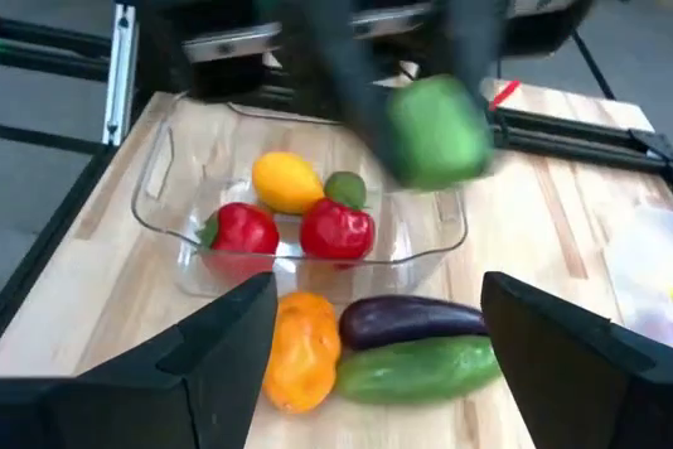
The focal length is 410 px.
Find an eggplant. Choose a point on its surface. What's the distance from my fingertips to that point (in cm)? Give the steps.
Where the fingertips would meet: at (389, 293), depth ~ 10.9 cm
Eggplant: at (416, 319), depth ~ 34.9 cm
Forward = object depth - fingertip depth = 34.9 - 10.9 = 24.0 cm
Right of the fingertips ~ 4.6 cm
Down from the fingertips ~ 6.3 cm
Distance = sqrt(forward**2 + right**2 + down**2) = sqrt(24.0**2 + 4.6**2 + 6.3**2) = 25.2 cm
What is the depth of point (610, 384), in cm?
6.5
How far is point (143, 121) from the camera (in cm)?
49.0
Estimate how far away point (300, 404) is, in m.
0.288
